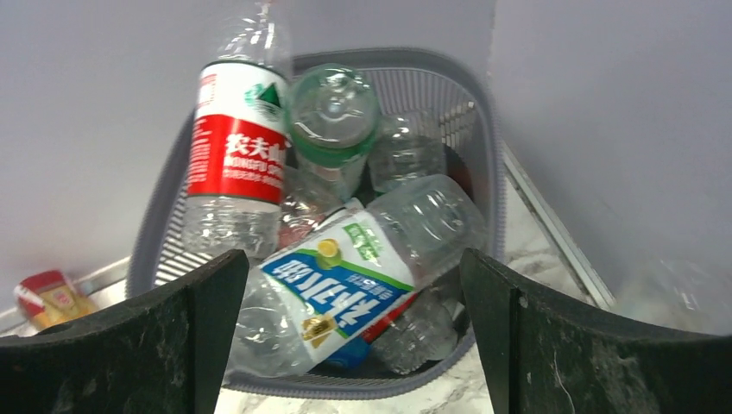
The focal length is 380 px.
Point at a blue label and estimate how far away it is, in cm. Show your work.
Pixel: (349, 292)
Edges: (266, 263), (381, 313)
Size in the image = √((381 − 266)² + (313 − 263)²) = 125 px
Physical size ≈ 6.9 cm
Depth = focal length × physical size / size in the image = 380 × 6.9 / 125 = 21.0 cm
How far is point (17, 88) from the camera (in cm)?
34.2
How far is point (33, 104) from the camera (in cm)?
36.0
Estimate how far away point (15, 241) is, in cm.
50.8
